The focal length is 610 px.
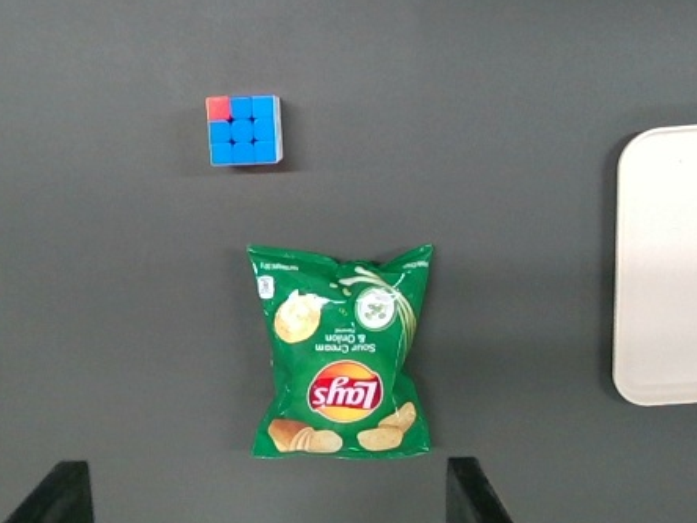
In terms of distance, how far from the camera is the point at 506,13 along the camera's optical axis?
53.4 cm

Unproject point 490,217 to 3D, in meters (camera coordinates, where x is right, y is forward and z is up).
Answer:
(0.129, 0.568, 0.040)

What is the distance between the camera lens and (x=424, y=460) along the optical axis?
0.622 metres

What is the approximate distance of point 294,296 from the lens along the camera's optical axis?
1.738 ft

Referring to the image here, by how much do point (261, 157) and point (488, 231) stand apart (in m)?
0.221

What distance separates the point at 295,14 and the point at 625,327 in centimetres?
41.8

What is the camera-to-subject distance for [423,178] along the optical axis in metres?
0.559

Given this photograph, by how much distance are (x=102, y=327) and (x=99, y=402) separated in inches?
3.10

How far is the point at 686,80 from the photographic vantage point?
0.554 meters

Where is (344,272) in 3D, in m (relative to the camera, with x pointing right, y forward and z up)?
(-0.004, 0.540, -0.010)

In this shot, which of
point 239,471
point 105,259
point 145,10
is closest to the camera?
point 145,10

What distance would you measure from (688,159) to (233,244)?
41.8 centimetres

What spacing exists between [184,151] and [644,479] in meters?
0.559

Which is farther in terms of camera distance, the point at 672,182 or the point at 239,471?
the point at 239,471

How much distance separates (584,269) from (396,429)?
0.758 ft

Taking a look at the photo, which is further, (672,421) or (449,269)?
(672,421)

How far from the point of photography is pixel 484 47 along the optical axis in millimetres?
539

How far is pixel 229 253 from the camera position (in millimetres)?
567

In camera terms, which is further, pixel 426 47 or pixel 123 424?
pixel 123 424

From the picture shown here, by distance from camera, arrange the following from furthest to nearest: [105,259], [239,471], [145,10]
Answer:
[239,471], [105,259], [145,10]

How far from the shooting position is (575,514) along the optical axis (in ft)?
2.109

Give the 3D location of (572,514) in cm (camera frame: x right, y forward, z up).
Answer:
(23.1, 64.4, -26.3)

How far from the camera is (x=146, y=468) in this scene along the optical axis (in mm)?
604
